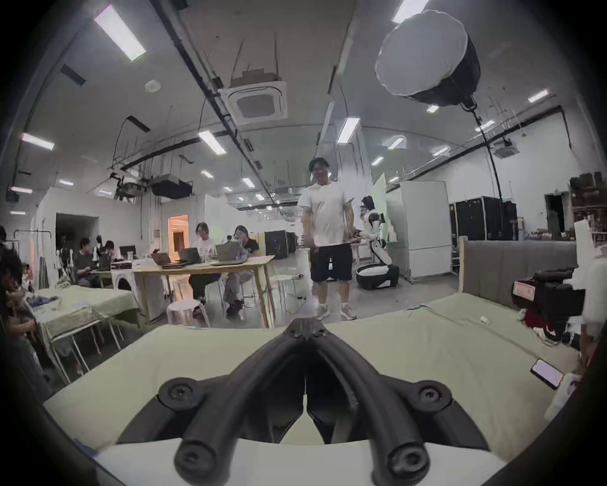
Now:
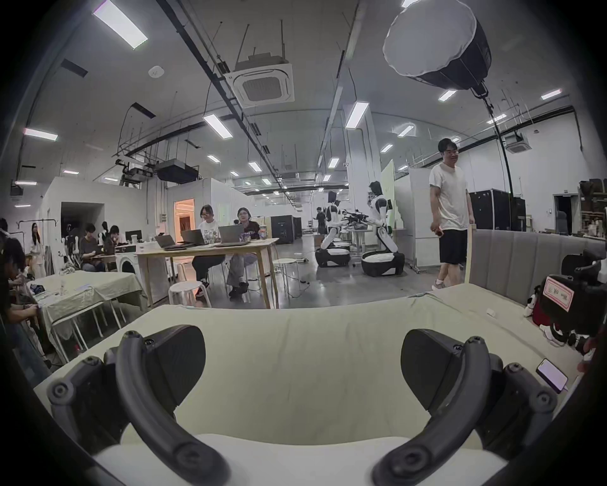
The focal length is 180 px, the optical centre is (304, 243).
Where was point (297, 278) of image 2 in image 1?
[293, 294]
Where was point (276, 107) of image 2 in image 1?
[268, 123]
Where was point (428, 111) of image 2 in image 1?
[418, 123]
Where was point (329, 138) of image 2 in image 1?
[321, 153]
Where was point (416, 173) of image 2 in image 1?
[407, 185]
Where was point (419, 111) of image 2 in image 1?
[409, 123]
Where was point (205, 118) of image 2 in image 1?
[199, 134]
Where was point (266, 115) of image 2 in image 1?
[259, 131]
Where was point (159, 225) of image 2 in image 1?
[153, 241]
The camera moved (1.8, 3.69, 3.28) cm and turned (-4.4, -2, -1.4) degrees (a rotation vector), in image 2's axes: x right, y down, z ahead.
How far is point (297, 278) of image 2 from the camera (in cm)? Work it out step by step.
Same point in image 1: (293, 294)
Lens distortion: small
With the camera's turn undone = (293, 294) rotated by (4.4, 2, 1.4) degrees = (298, 279)
Shift in x = 298 - 297 = 1 px, too small to triangulate
Depth ~ 294.2 cm
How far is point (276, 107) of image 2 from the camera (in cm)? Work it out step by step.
Same point in image 1: (268, 123)
Lens distortion: too large to triangulate
Depth ~ 488.0 cm
